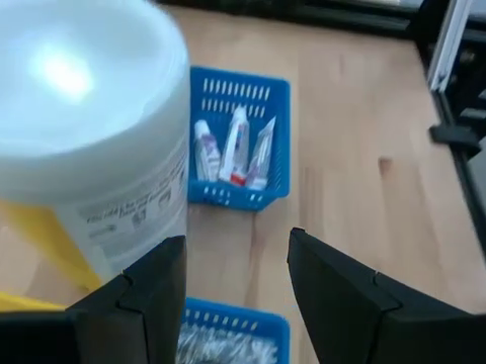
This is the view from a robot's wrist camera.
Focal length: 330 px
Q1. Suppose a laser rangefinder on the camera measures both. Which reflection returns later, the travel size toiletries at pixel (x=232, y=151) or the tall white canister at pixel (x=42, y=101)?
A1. the travel size toiletries

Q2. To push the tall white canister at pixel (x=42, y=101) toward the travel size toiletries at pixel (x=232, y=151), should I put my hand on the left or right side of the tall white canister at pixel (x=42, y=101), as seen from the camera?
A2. left

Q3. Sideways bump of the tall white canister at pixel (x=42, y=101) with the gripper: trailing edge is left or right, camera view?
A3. right

